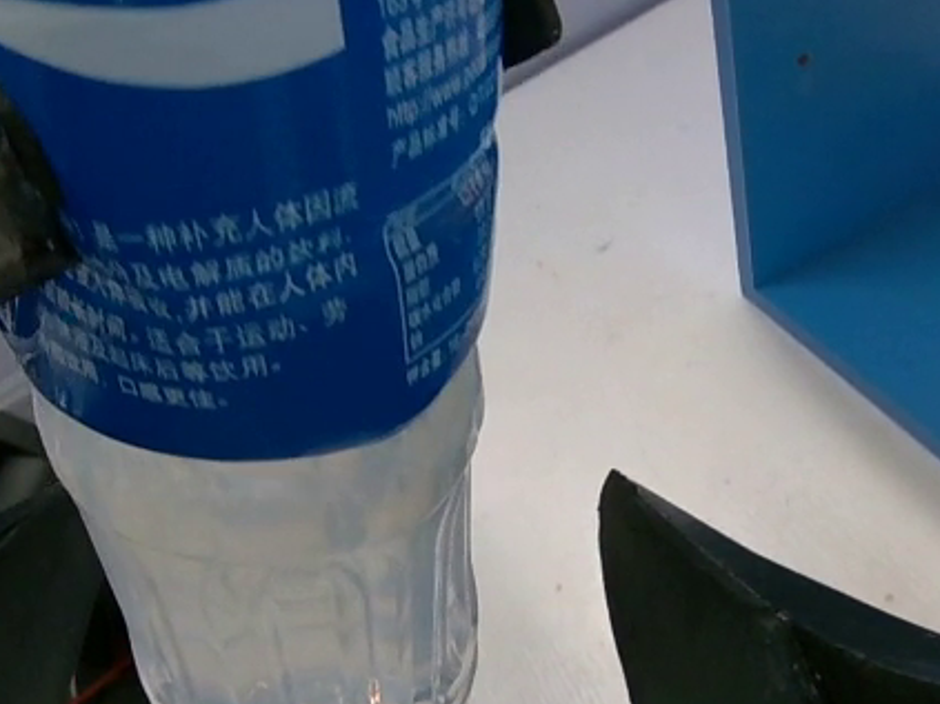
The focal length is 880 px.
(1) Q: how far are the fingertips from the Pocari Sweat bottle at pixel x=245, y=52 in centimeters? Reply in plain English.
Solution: 9.7 cm.
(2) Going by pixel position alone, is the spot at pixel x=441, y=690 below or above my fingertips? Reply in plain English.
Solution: In the frame, the spot at pixel x=441, y=690 is below the fingertips.
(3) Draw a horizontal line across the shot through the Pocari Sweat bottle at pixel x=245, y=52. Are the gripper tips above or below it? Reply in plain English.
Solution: In the shot, the gripper tips are below the Pocari Sweat bottle at pixel x=245, y=52.
